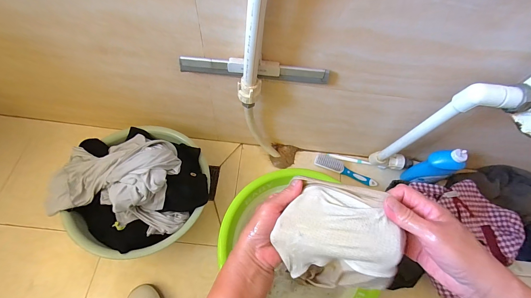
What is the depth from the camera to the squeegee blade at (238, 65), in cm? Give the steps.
Edges: (178, 62), (329, 75)
Real span across the line of sight ~ 29.5 cm
Span in pixels = sqrt((329 - 178)**2 + (75 - 62)**2) = 152 px
Focal length ~ 260 px
Depth = focal length * real span / span in pixels = 260 * 29.5 / 152 = 50.5 cm
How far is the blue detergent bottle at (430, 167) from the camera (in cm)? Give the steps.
Edges: (400, 180), (467, 151)
Real span across the line of sight ~ 19.4 cm
Span in pixels = sqrt((467 - 400)**2 + (180 - 151)**2) = 73 px
Depth = focal length * real span / span in pixels = 260 * 19.4 / 73 = 69.1 cm
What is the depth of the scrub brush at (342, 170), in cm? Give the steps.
Edges: (314, 158), (377, 183)
Real span across the line of sight ~ 19.7 cm
Span in pixels = sqrt((377 - 314)**2 + (183 - 158)**2) = 68 px
Depth = focal length * real span / span in pixels = 260 * 19.7 / 68 = 75.3 cm
